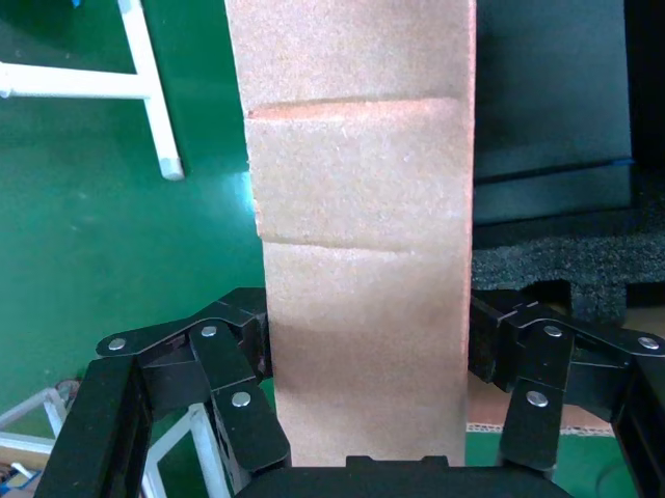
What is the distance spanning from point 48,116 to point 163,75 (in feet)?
1.66

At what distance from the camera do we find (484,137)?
18.24 inches

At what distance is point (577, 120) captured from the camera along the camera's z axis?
0.43 meters

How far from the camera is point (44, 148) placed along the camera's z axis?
1551mm

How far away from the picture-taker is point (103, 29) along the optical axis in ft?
4.30

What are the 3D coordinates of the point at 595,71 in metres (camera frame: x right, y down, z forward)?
(0.243, -0.165, 0.414)

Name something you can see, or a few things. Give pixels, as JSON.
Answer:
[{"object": "small box", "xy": [361, 239]}]

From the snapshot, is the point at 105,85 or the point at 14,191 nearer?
the point at 105,85

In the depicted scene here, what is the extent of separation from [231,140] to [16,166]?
92.2 centimetres

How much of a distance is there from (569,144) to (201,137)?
1096 mm

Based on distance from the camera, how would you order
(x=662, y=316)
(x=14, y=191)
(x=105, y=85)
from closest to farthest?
(x=662, y=316) < (x=105, y=85) < (x=14, y=191)

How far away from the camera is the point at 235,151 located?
4.251 ft

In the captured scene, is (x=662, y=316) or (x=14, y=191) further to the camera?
(x=14, y=191)

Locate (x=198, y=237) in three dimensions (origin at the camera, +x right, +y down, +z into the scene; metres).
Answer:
(-0.428, -0.038, 1.452)

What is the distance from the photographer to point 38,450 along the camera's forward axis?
1.30 metres

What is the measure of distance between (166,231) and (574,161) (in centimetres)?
131.2

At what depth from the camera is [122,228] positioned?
1557 millimetres

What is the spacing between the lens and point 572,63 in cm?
42.0
